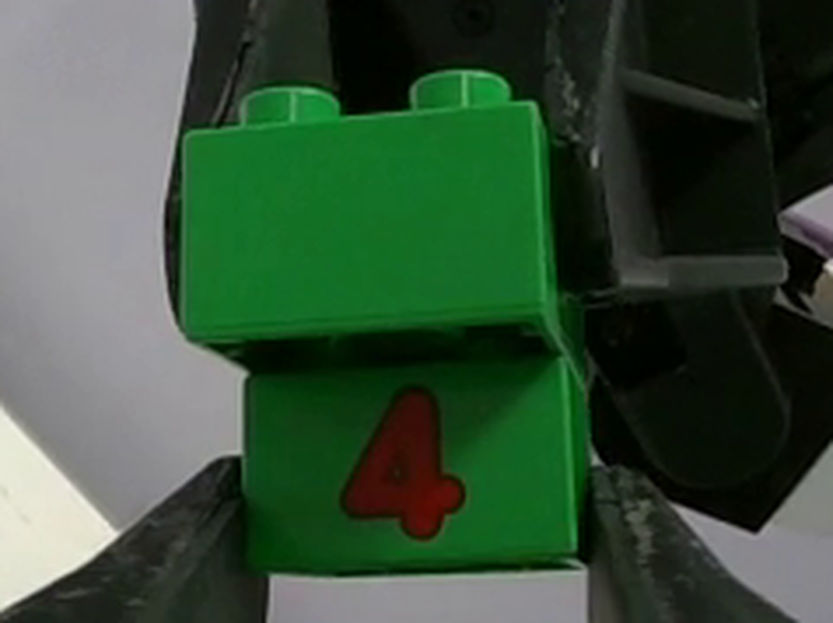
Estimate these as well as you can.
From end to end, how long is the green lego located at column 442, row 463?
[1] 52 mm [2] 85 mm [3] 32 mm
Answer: [3] 32 mm
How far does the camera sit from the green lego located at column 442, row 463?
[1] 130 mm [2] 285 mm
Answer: [1] 130 mm
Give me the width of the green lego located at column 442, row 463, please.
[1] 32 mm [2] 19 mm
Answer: [2] 19 mm
